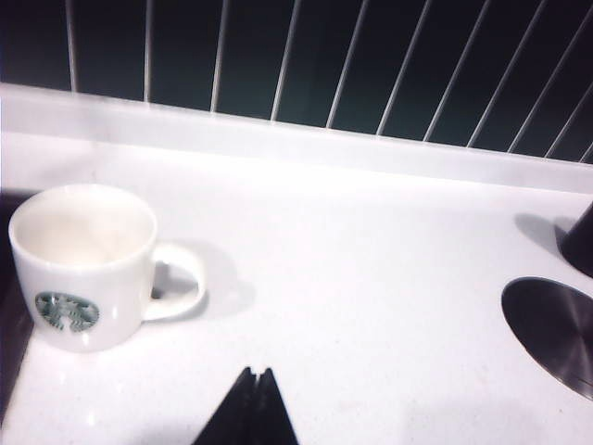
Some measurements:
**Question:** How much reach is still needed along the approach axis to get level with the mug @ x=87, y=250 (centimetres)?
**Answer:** 17.6

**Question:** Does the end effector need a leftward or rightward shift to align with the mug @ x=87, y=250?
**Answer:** left

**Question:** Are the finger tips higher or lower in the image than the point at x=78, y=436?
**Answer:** higher

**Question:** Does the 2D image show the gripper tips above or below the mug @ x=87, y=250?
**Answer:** below

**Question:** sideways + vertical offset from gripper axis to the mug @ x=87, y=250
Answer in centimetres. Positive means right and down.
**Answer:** -14.4, 9.0

